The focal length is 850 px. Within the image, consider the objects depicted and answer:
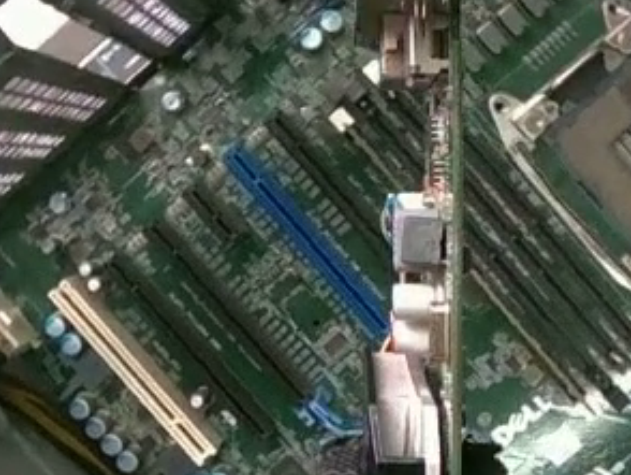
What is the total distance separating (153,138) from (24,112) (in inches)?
2.66

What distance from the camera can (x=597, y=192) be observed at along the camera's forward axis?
1.023ft

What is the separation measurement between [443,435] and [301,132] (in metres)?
0.191

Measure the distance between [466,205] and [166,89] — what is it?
12.2 cm

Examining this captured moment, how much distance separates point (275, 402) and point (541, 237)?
0.391ft

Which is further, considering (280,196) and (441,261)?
(280,196)

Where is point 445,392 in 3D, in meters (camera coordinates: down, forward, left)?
(0.026, 0.140, -0.022)

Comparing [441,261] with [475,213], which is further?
[475,213]

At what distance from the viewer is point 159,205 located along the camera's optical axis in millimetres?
325

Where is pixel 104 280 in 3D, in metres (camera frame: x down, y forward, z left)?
(0.016, 0.326, 0.080)

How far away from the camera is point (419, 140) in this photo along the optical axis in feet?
1.033

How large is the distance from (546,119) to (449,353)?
0.190 metres

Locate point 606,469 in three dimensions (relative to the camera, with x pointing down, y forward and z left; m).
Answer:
(0.089, 0.321, -0.112)

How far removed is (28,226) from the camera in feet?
1.079

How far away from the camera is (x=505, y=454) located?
0.323m

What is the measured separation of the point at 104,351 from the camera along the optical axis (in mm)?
316

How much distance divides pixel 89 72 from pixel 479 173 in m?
0.143

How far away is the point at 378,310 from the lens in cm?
32.0

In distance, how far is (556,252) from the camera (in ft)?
1.025

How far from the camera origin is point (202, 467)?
1.081ft

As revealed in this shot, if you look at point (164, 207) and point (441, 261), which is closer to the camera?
point (441, 261)
